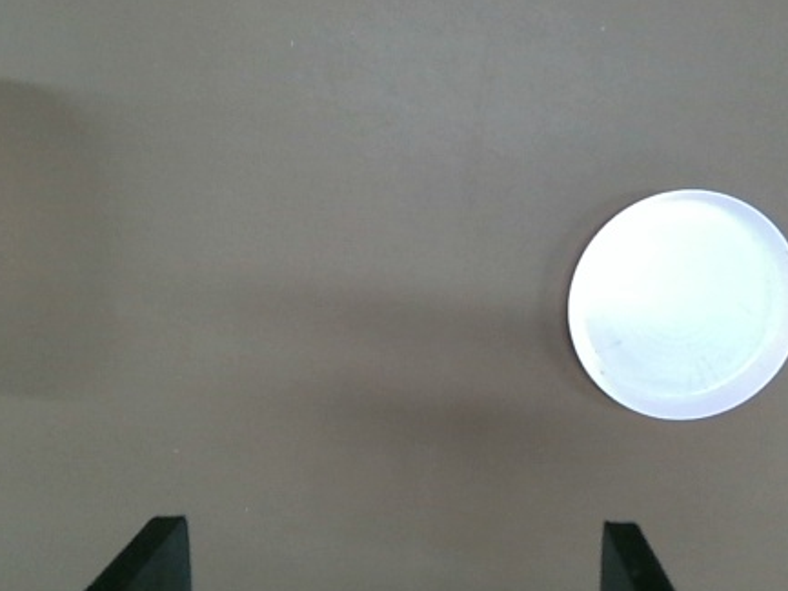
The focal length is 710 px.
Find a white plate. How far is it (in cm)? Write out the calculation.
Pixel: (685, 304)
Opposite edges: (601, 389), (769, 221)
Apparent size = √((769 - 601)² + (389 - 221)²) = 238 px
Actual size ≈ 18.7 cm
Depth = focal length · actual size / apparent size = 710 · 18.7 / 238 = 55.8 cm
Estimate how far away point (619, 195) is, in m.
0.559
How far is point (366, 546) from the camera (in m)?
0.608
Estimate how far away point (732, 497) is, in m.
0.598
